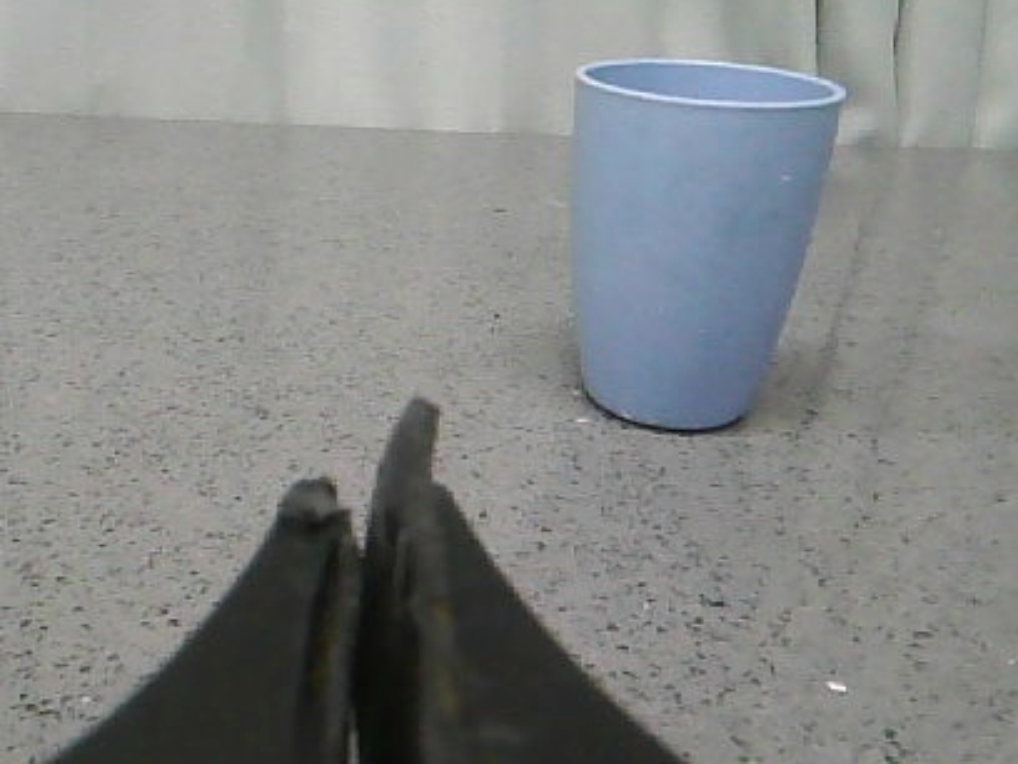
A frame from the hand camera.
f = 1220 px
With the gripper opened to 4 cm, will the blue cup at (697, 240) fit between the fingers? Return a boolean. Answer: false
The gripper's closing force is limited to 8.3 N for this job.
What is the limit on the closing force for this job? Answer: The closing force is limited to 8.3 N.
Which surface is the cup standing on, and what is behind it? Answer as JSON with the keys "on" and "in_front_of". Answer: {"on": "grey speckled surface", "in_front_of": "pale curtain-like backdrop"}
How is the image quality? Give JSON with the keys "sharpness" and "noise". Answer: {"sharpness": "somewhat soft", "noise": "grainy"}
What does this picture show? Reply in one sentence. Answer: A light blue cup stands on a grey speckled surface in front of a pale curtain-like backdrop, with the dark gripper's fingers at the bottom of the view.
How long is the blue cup at (697, 240), measured along its longest visible side (cm)? Digits only. Answer: 12.4
